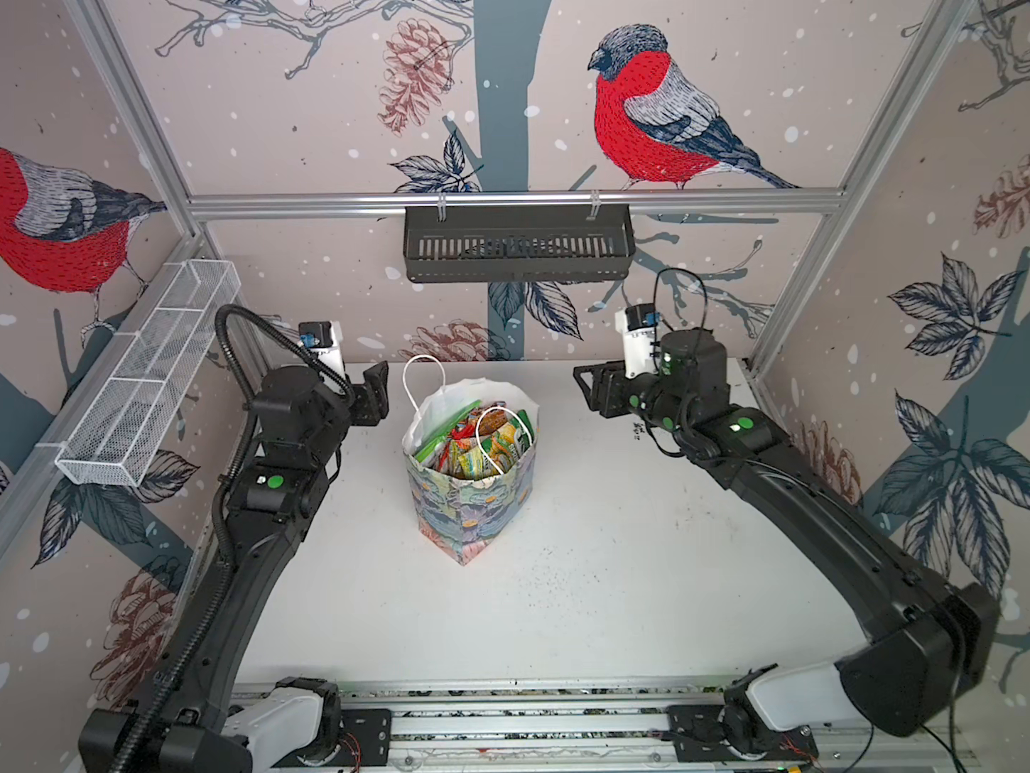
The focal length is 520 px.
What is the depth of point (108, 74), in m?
0.77
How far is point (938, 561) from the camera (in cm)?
76.4
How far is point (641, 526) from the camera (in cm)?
96.8
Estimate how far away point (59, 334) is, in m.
0.70
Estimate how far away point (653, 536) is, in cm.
95.2
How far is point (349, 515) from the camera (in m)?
0.99
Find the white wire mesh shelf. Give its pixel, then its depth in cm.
(113, 443), 71.0 cm
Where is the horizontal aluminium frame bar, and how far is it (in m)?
(410, 204), 0.932 m
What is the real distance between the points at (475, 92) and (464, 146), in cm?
8.7
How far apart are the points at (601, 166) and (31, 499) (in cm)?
97.0
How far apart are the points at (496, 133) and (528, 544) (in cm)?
72.7
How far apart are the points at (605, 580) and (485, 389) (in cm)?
39.4
